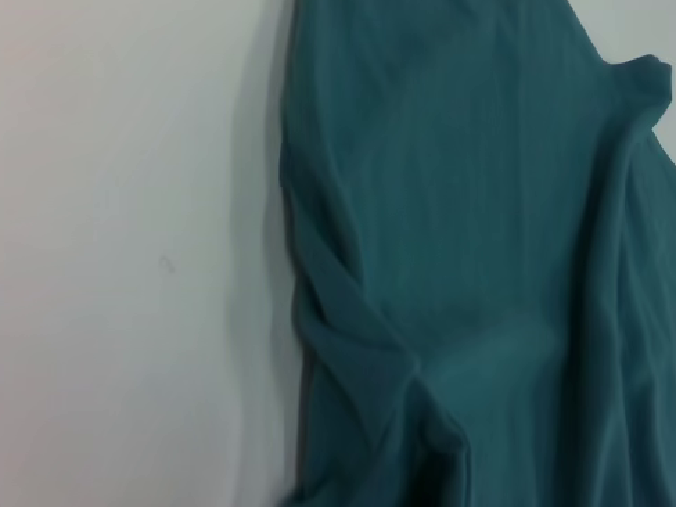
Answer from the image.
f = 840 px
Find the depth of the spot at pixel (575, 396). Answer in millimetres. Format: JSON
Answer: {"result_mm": 362}
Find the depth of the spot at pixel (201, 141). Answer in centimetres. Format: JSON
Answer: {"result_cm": 23.4}
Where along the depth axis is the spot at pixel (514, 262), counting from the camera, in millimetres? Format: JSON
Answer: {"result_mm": 372}
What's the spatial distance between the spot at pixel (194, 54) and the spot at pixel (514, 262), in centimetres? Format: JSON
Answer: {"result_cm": 18.5}
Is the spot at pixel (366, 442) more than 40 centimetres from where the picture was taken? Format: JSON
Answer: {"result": false}
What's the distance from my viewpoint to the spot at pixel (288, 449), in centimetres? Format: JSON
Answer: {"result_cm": 22.3}
